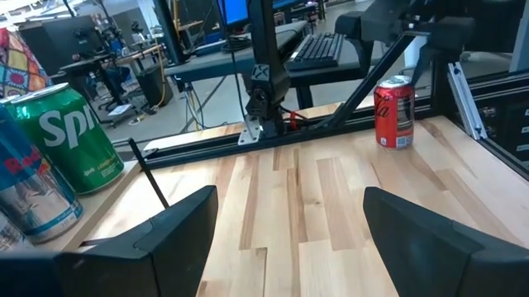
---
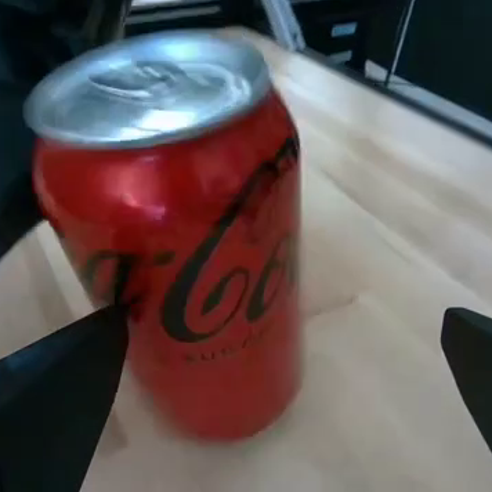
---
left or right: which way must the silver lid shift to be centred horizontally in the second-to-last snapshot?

left

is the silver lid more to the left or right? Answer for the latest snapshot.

left

